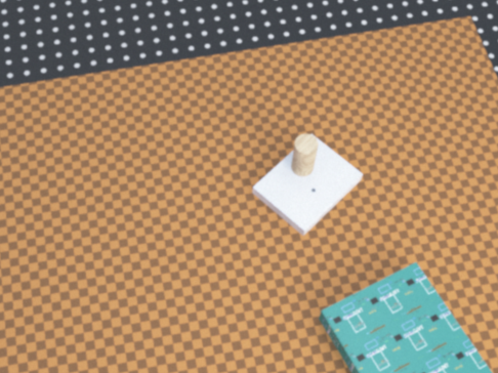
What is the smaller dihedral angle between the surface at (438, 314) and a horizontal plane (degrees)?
0
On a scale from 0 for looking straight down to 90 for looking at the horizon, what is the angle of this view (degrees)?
29
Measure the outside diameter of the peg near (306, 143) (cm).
3
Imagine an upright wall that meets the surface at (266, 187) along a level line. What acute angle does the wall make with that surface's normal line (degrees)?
0
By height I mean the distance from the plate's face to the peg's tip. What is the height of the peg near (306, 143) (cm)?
6
